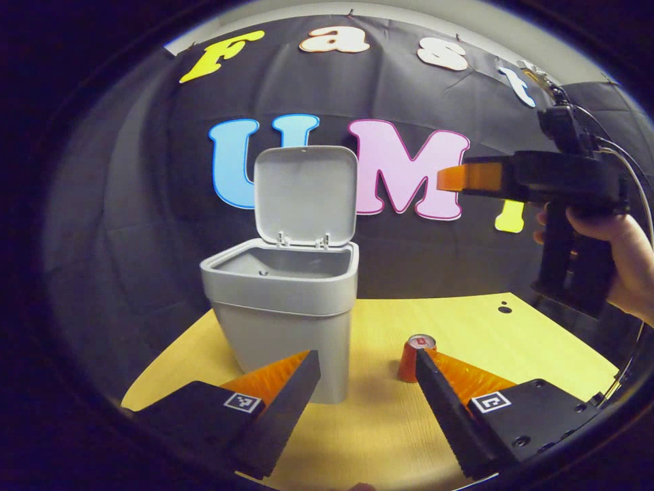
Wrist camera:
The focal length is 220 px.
How far does the surface at (x=371, y=346) lie from the point of view of this shot? 47.9 centimetres
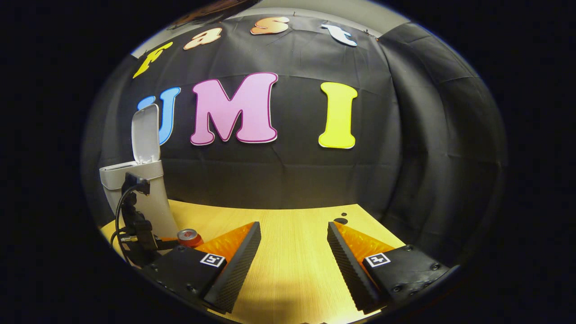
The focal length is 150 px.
How far does the surface at (x=244, y=63) lie from the point of view of this shot? 40.9 centimetres
